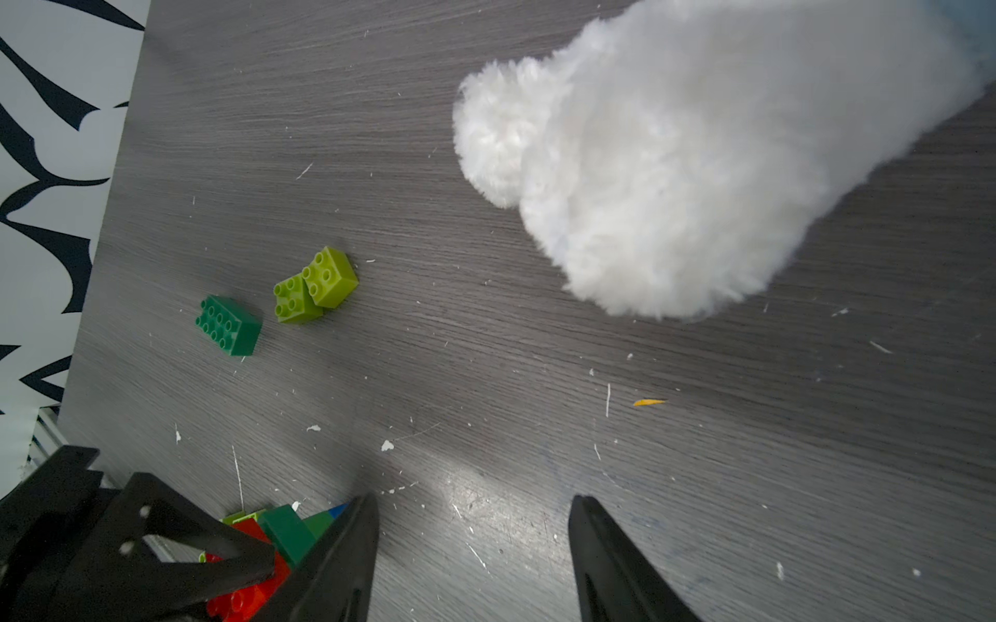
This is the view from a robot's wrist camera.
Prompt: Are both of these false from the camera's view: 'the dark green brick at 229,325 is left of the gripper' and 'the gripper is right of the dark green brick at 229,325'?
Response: No.

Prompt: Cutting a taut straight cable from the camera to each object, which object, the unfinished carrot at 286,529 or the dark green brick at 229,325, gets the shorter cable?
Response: The unfinished carrot.

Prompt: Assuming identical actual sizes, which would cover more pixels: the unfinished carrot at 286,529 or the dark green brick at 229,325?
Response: The unfinished carrot.

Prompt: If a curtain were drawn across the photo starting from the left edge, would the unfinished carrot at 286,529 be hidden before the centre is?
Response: Yes.

